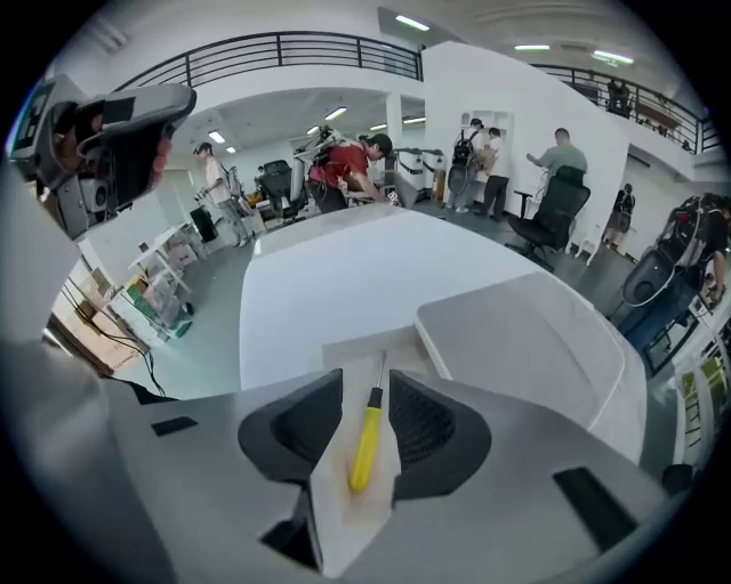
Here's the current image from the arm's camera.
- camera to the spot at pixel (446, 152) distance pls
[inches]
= 110.8
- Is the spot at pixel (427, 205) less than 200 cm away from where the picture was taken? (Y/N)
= N
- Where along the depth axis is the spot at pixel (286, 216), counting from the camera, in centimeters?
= 220.6
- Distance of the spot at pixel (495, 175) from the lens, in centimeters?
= 208.7
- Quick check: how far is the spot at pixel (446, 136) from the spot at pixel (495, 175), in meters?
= 1.450
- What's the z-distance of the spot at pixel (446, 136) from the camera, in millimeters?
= 2625
